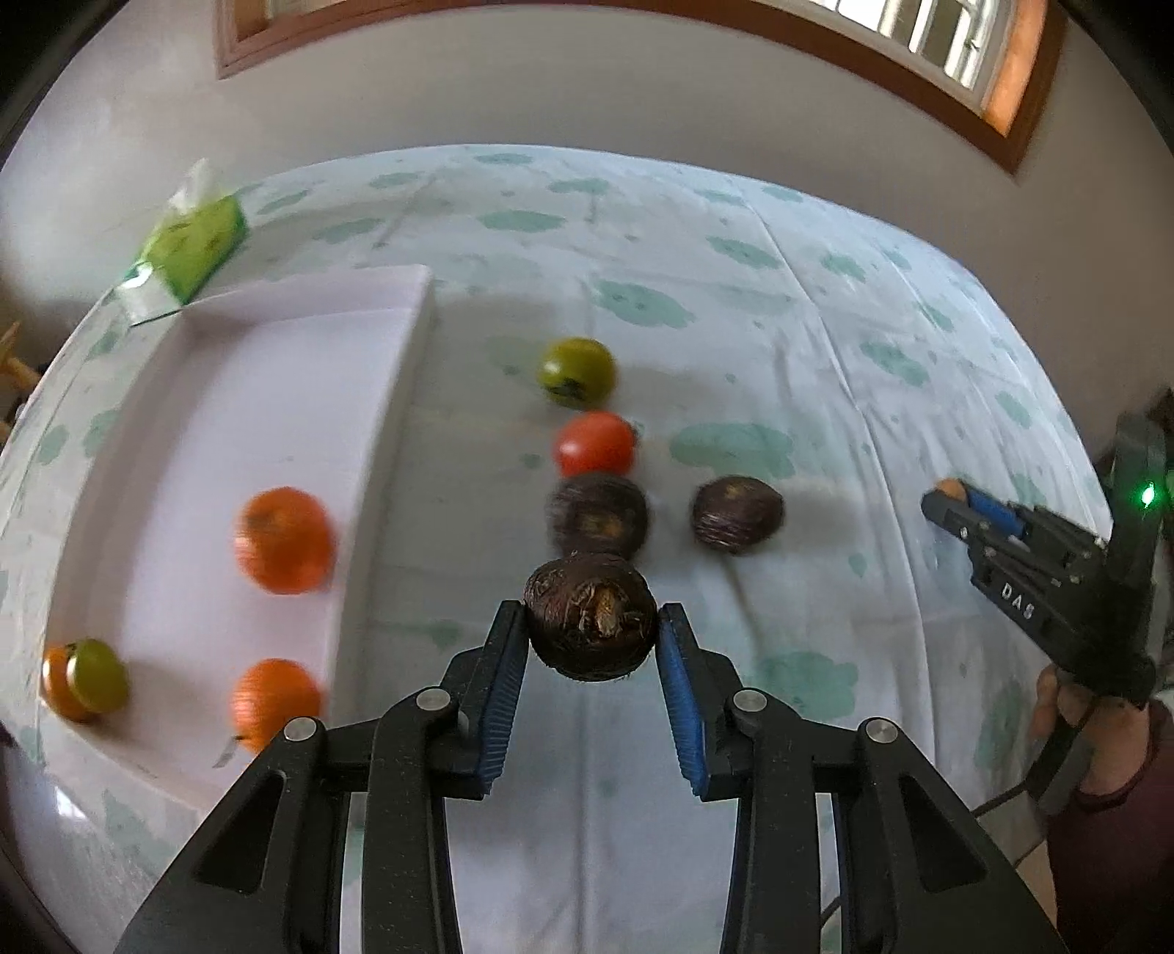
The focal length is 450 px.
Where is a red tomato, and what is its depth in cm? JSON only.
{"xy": [596, 442], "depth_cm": 17.8}
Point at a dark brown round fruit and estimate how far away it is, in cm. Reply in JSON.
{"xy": [593, 610], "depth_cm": 11.0}
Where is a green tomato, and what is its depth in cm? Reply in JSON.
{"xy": [577, 372], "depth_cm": 19.5}
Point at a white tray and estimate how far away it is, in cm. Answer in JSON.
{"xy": [271, 382], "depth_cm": 20.9}
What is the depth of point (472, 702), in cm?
7.5
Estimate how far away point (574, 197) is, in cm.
34.9
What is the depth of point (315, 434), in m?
0.20
